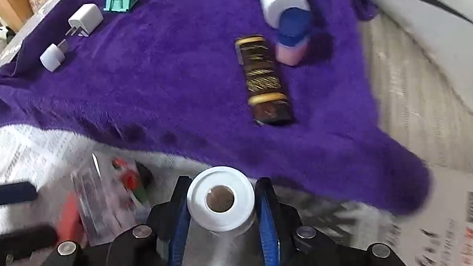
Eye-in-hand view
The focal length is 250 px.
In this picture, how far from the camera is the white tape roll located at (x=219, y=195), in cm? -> 10.6 cm.
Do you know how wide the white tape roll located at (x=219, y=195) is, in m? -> 0.028 m.
